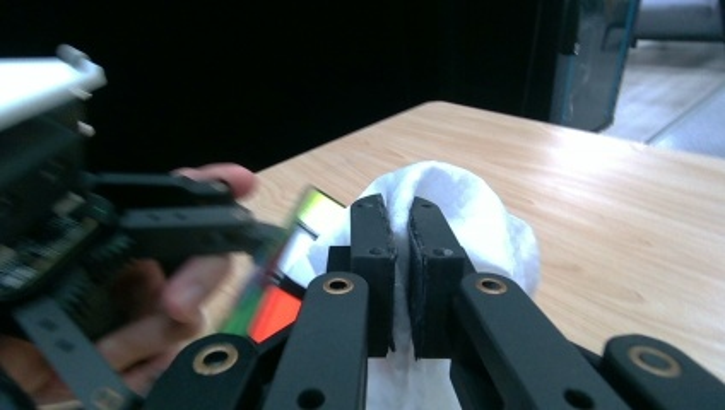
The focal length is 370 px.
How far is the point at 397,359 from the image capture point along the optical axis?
3.45 inches

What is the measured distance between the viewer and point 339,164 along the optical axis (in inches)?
19.23

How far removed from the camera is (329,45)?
1136 mm

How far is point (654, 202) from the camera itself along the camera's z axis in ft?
1.095

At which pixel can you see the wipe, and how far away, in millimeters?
[479, 212], 109 millimeters

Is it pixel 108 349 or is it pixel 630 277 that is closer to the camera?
pixel 108 349

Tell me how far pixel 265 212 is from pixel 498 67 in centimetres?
118.7

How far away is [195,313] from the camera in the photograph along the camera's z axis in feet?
0.523

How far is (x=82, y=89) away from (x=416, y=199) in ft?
0.361

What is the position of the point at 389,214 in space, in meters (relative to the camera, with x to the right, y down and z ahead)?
(0.007, 0.003, 0.098)

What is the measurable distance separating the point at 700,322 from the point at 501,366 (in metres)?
0.266

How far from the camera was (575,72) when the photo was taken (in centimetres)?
147.0

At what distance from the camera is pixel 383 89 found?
1.352 metres

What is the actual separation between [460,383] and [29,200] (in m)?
0.133

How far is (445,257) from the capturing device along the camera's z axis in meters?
0.073

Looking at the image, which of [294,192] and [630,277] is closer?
[630,277]

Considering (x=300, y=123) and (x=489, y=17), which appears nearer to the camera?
(x=300, y=123)

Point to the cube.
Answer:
(284, 282)

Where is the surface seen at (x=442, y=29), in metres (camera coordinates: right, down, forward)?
(0.300, -0.651, 1.377)
